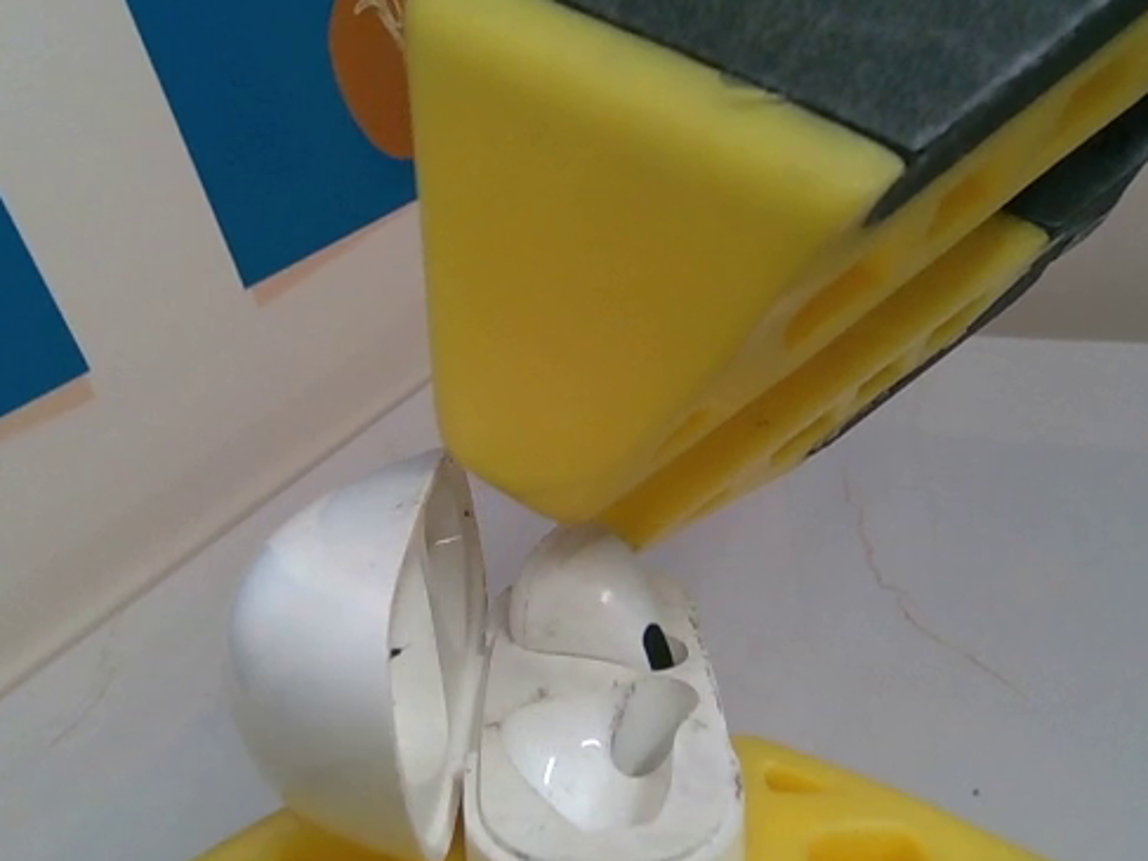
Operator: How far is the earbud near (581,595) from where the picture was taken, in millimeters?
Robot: 76 mm
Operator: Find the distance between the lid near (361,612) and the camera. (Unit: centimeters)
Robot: 6 cm
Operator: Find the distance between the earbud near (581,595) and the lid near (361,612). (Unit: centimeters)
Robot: 2 cm
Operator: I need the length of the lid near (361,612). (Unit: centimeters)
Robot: 3 cm
